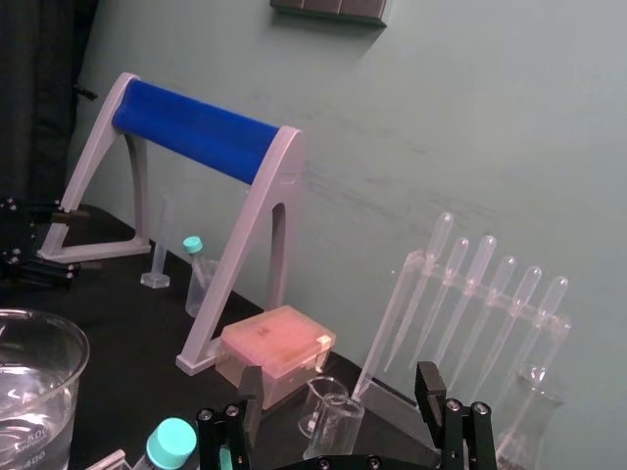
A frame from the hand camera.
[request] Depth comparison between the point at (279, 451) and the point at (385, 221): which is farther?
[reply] point at (385, 221)
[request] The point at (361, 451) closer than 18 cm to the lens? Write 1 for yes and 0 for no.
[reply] 0
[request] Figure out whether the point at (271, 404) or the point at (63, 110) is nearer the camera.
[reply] point at (271, 404)
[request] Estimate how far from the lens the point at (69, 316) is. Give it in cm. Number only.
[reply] 44
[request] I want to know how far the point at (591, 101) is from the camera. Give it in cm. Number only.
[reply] 57
